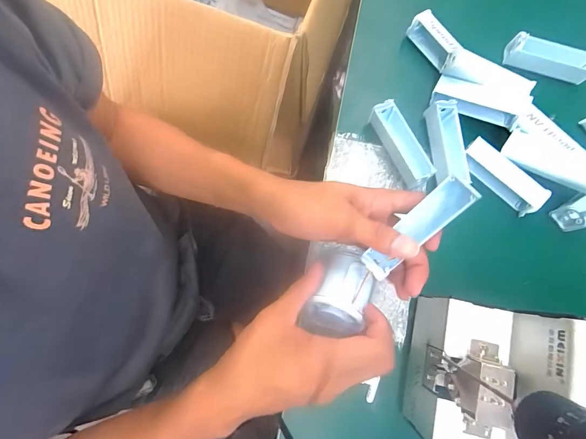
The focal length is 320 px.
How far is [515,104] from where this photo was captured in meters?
0.378

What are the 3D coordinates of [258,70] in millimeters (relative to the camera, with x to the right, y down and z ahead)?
(-34, -149, 322)

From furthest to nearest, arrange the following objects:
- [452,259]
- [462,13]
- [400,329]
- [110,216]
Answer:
[462,13] → [452,259] → [400,329] → [110,216]

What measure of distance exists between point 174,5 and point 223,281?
36.9cm

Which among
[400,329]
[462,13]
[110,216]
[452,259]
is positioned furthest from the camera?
[462,13]

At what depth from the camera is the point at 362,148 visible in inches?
15.48

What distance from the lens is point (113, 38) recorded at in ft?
1.173

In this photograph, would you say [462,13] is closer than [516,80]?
No

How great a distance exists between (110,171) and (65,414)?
21.4 centimetres

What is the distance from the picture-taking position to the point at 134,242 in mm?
300

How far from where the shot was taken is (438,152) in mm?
401

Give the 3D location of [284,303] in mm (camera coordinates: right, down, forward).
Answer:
(-7, 71, 273)

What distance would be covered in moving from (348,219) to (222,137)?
211mm

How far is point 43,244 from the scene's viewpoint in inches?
8.30

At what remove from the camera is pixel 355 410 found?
0.398m

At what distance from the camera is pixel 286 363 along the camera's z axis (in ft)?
0.788

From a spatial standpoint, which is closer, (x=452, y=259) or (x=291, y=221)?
(x=291, y=221)

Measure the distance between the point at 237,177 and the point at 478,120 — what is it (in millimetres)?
299

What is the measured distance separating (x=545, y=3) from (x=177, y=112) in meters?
0.533

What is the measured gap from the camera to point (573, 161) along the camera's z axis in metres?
0.359

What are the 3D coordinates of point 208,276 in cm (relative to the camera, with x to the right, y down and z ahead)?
(-13.6, 9.1, 51.5)

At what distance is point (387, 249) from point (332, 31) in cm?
41.2

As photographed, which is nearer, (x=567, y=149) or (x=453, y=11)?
(x=567, y=149)
